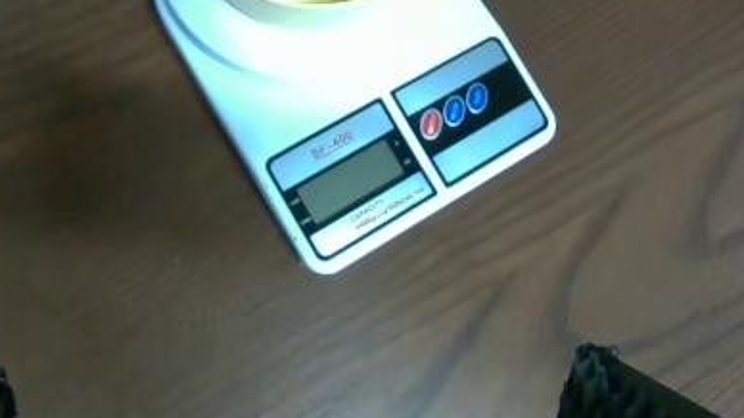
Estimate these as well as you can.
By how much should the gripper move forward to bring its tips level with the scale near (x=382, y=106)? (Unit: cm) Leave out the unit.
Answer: 22.2
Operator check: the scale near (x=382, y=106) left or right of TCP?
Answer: right
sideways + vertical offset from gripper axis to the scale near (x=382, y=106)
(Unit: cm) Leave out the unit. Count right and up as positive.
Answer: [4.5, -3.5]
